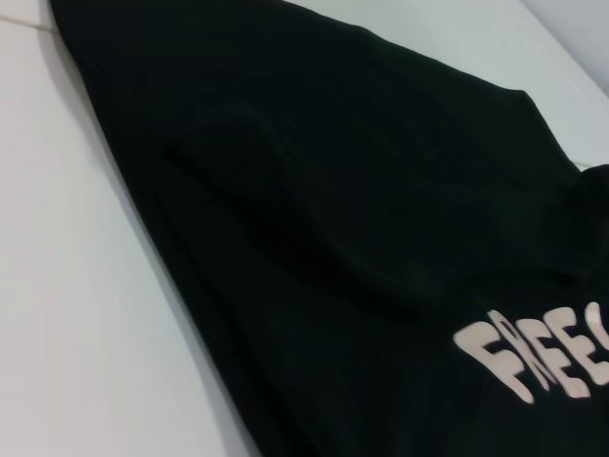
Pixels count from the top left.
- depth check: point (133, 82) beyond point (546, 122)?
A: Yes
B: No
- B: No
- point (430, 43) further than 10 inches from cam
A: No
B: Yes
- B: Yes
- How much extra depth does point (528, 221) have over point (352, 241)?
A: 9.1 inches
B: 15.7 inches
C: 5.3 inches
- C: 5.3 inches
